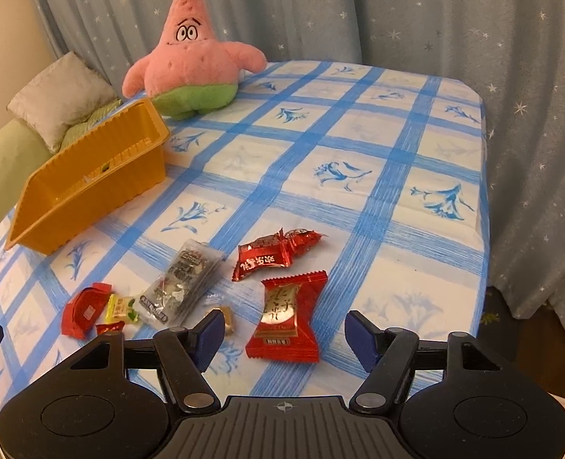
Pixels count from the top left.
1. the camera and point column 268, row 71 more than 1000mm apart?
No.
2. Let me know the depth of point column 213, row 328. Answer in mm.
~110mm.
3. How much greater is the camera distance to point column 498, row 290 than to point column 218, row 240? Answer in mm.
~604mm.
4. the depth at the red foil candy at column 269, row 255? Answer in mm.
~236mm.
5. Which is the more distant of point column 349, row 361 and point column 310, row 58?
Point column 310, row 58.
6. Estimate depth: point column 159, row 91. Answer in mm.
~415mm.
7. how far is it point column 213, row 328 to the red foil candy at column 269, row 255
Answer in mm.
~129mm.
